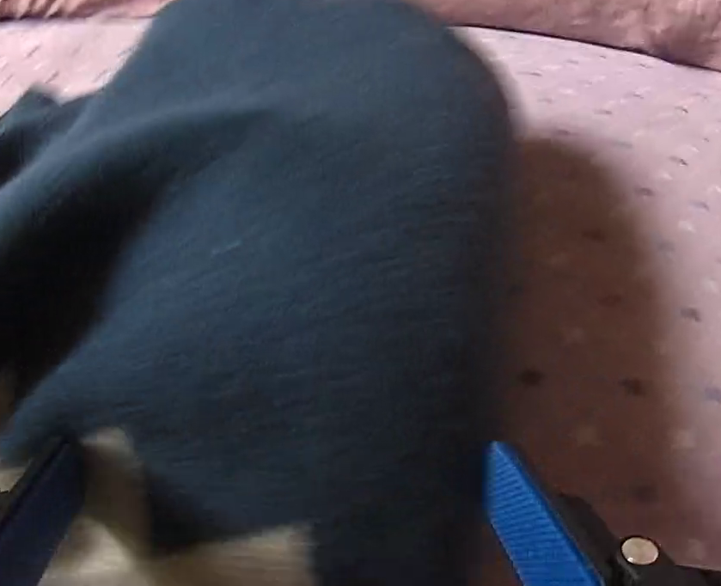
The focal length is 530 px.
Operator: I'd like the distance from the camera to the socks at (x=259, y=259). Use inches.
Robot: 4.7 inches.
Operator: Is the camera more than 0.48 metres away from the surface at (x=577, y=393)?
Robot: No.
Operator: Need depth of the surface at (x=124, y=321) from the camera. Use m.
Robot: 0.114 metres.
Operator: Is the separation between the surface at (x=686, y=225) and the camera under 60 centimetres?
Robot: Yes.
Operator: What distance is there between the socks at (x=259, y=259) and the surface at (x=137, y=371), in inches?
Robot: 1.5 inches.
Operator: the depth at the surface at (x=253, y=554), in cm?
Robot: 9.4 centimetres.
